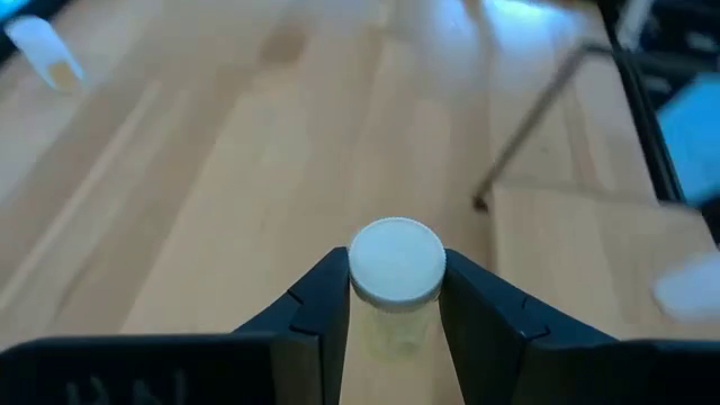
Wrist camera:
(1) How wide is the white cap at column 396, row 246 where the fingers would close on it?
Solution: 2.5 centimetres.
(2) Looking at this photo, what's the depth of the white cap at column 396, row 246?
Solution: 10.0 centimetres.
